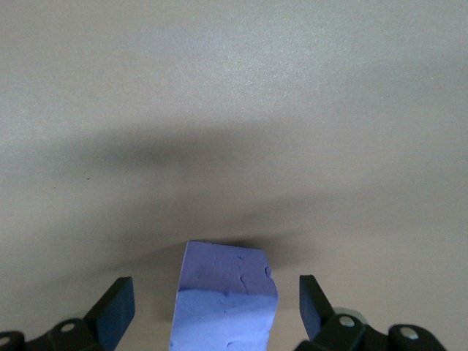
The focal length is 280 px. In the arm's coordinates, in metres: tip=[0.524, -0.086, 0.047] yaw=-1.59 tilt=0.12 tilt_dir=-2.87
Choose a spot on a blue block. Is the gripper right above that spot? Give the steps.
Blue block: pixel (227, 303)
Going straight down, the gripper lands at: (218, 240)
Offset right in the image ≈ 0.006 m
Offset up in the image ≈ -0.016 m
Image right, in the arm's axes = (cos(yaw), sin(yaw)) = (cos(-1.59), sin(-1.59)) = (-0.019, -1.000)
Image up, in the arm's axes = (-sin(yaw), cos(yaw)) = (1.000, -0.019)
Move = offset right · image right + offset up · image up = 0.006 · (-0.019, -1.000) + (-0.016) · (1.000, -0.019) = (-0.016, -0.006) m
Target = tip + move = (0.524, -0.086) + (-0.016, -0.006) = (0.508, -0.092) m
Length of the move = √((-0.016)² + (-0.006)²) = 0.017 m
Lined up (within 0.02 m)? 0.017 < 0.02, so yes
